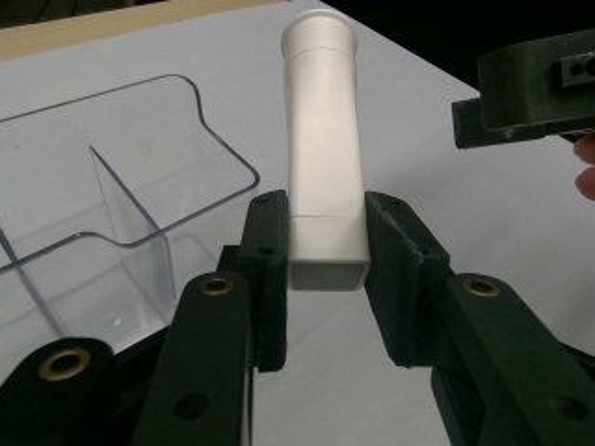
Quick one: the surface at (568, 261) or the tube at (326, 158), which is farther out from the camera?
The surface at (568, 261)
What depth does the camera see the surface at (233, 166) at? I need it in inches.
6.5 inches
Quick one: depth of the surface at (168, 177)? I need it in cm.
19.9 centimetres
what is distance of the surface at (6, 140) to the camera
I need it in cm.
13.8 centimetres
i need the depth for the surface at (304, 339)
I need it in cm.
21.0 centimetres
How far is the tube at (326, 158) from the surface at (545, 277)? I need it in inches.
9.2 inches
